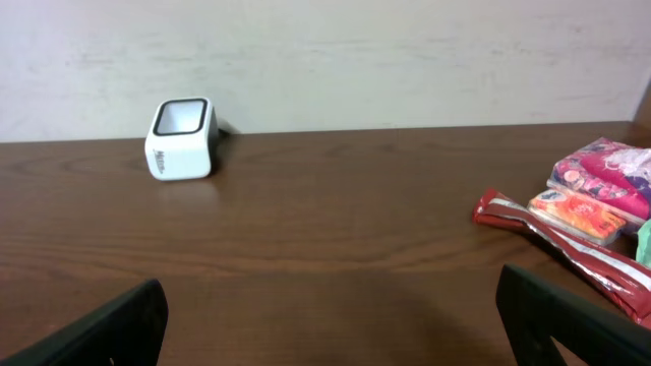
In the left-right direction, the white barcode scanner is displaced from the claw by 0.199 meters to the left.
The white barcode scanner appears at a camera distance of 0.458 meters.
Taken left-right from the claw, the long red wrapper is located 0.247 meters to the right.
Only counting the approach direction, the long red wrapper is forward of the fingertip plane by 0.148 meters.
